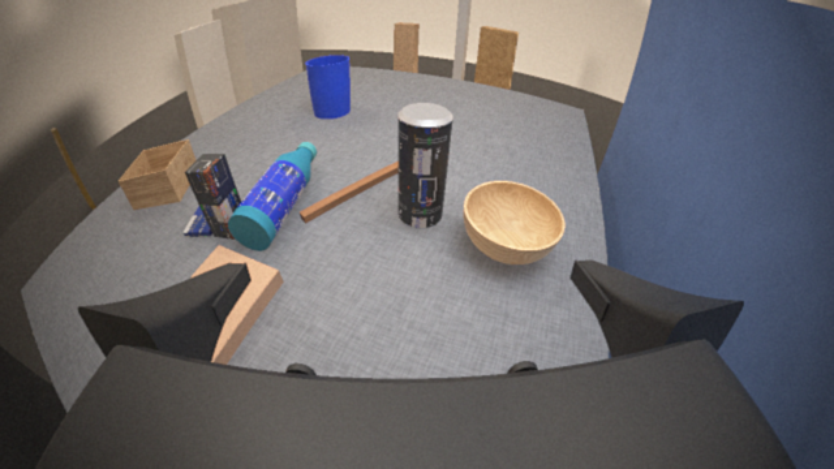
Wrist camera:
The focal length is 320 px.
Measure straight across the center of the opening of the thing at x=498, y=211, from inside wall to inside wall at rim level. 10.3 cm.
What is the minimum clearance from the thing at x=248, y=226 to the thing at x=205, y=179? 1.0 cm.
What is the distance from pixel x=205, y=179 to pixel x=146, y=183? 20.0 cm.
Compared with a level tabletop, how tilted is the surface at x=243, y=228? 90 degrees.
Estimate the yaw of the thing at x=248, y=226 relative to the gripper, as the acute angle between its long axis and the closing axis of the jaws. 81 degrees.
